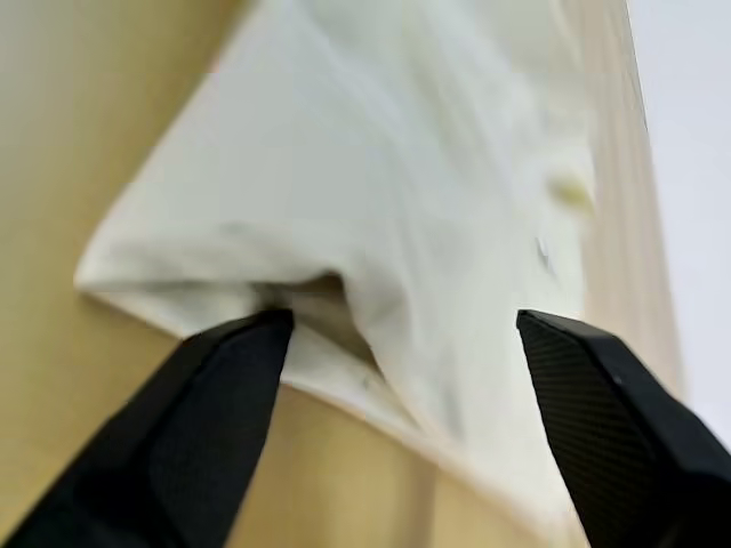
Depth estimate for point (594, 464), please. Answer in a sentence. The z-distance from the camera to point (594, 464) is 6.4 cm.
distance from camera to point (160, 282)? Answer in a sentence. The scene depth at point (160, 282) is 8.0 cm.
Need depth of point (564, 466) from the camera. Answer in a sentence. Point (564, 466) is at a depth of 7.4 cm.
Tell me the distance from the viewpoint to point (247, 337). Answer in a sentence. Along the camera's viewing axis, point (247, 337) is 7.1 cm out.
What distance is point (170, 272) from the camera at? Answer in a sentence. The depth of point (170, 272) is 8.1 cm.
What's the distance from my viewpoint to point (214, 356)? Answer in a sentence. From where the picture was taken, point (214, 356) is about 6.3 cm away.
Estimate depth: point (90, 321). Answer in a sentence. From the viewpoint of this photo, point (90, 321) is 8.0 cm away.
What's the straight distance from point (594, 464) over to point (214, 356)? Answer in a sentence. As the crow flies, point (594, 464) to point (214, 356) is 7.2 cm.
